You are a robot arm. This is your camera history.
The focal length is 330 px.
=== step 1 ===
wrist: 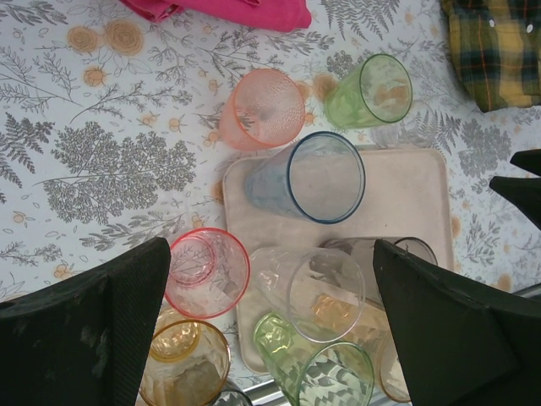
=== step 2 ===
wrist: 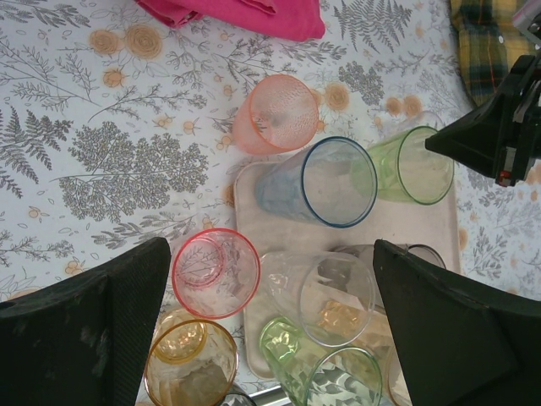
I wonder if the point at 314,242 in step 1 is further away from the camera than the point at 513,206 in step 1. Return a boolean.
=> False
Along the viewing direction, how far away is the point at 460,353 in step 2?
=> I'd estimate 3.2 inches.
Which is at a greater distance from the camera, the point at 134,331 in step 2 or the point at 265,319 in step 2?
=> The point at 265,319 in step 2 sits farther back.
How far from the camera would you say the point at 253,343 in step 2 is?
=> I'd say 16.0 inches.
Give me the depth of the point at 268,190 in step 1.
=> About 12.7 inches.
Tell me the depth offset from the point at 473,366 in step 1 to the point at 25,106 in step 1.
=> My estimate is 9.8 inches.
